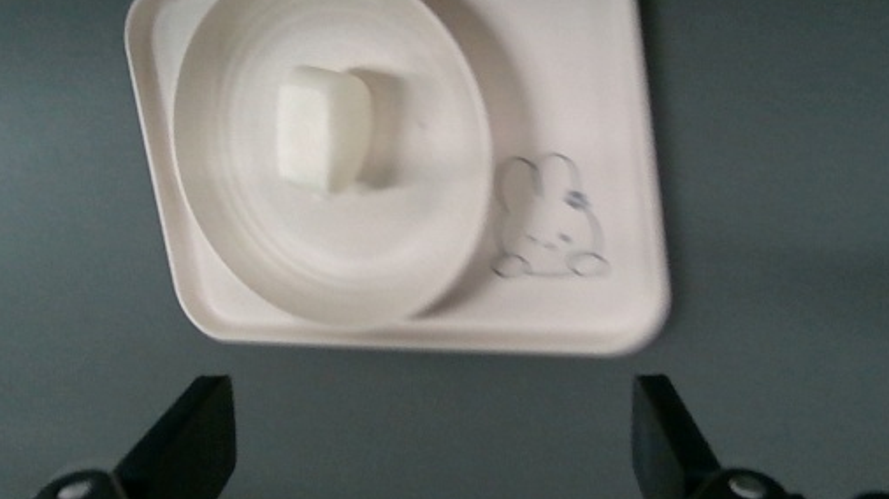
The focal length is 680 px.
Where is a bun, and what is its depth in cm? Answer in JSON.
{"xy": [331, 130], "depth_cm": 31.8}
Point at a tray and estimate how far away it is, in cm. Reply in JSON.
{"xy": [582, 51], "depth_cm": 31.7}
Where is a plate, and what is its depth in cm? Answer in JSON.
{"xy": [234, 174], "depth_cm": 40.0}
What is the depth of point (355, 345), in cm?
39.5
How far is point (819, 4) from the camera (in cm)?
27.9
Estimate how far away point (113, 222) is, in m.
0.450
